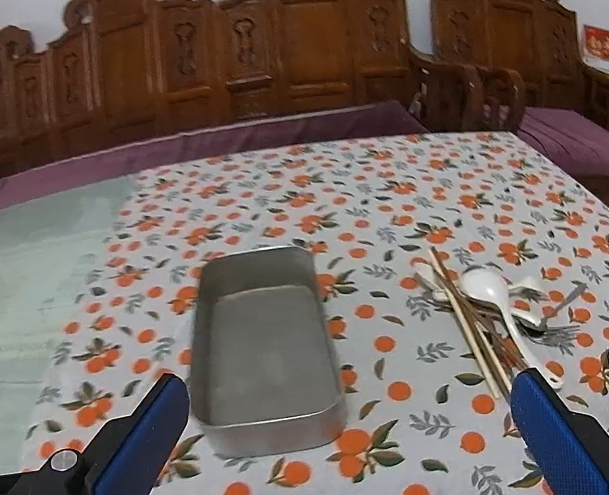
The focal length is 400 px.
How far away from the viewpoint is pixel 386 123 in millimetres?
1231

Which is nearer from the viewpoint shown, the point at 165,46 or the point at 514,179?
the point at 514,179

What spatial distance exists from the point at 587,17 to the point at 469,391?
6.047 feet

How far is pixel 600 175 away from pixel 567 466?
1.194 meters

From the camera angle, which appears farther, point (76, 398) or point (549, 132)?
point (549, 132)

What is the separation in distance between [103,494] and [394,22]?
1.542m

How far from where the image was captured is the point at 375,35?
4.241 feet

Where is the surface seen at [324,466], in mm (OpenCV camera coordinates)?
(12, 172, 280)

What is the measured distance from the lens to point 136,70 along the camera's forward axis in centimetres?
129.3

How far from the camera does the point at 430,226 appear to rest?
0.533m

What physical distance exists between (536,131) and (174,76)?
1262mm

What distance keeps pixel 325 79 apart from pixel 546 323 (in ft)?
3.981

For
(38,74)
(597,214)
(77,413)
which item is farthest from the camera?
(38,74)

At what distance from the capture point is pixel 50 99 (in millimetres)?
1295

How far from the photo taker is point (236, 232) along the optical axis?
568mm

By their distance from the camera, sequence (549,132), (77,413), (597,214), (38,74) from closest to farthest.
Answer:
(77,413) → (597,214) → (549,132) → (38,74)

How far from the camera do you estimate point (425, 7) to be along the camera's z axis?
1284 millimetres

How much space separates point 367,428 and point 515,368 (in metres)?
0.156

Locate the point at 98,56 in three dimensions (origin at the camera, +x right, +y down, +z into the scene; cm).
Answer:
(-81.2, -73.1, 125.9)

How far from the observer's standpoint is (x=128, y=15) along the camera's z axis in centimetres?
120.8

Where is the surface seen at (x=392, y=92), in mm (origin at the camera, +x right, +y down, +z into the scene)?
(312, -575, 1363)

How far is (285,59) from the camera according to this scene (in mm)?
1318

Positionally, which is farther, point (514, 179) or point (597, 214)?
point (514, 179)
